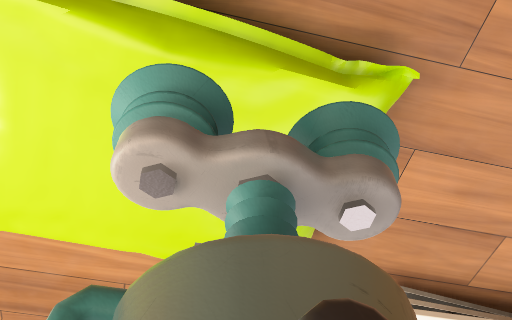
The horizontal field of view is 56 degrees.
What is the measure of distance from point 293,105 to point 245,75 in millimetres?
60

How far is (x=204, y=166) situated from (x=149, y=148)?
1.3 cm

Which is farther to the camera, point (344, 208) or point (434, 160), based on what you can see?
point (434, 160)

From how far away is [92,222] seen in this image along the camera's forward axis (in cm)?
58.8

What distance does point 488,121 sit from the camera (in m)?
0.60

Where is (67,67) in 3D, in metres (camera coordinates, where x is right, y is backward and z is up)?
(-0.181, -0.462, 0.089)

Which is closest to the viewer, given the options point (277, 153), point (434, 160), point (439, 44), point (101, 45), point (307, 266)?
point (307, 266)

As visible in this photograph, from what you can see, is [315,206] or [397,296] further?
[315,206]

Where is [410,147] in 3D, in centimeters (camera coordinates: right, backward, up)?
(20.0, -62.4, 1.6)

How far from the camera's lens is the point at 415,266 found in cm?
76.7

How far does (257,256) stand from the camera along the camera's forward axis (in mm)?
65

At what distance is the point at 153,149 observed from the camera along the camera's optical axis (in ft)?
0.35

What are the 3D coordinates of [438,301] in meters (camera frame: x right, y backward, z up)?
(0.303, -0.800, -0.235)

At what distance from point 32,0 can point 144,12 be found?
9.9cm

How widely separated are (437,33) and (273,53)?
189mm

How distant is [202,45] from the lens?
46.7cm

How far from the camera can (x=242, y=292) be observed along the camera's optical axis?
0.199 ft

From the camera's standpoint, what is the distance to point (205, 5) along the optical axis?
20.01 inches

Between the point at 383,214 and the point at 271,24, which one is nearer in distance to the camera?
the point at 383,214

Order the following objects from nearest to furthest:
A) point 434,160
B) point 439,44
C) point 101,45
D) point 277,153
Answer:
point 277,153 < point 101,45 < point 439,44 < point 434,160

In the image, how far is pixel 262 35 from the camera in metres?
0.49

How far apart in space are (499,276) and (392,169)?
776 millimetres

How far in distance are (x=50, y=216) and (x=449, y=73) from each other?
0.50 meters
